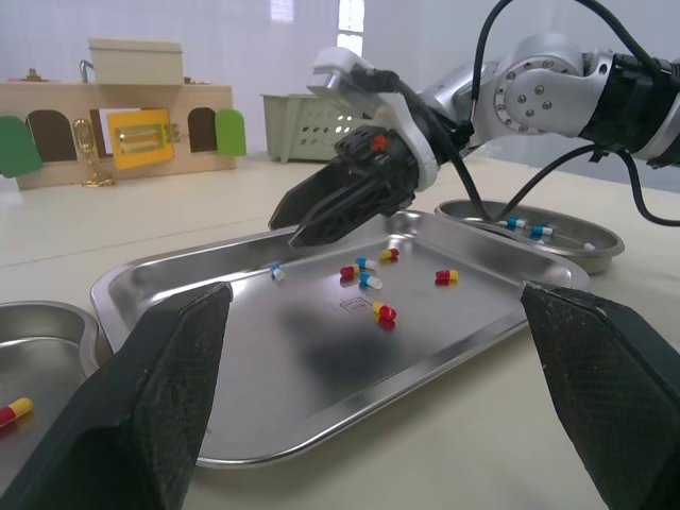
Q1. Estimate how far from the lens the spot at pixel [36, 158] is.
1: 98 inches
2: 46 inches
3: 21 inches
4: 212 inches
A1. 3

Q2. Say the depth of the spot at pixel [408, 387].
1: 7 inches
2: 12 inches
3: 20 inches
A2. 1

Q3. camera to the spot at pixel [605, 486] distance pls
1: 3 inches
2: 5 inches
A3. 1

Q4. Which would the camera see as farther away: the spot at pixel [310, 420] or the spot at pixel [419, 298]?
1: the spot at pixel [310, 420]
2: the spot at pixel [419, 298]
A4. 2

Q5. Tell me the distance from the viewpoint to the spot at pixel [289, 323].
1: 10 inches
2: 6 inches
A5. 1

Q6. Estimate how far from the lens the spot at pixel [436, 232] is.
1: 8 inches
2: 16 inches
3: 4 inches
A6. 2

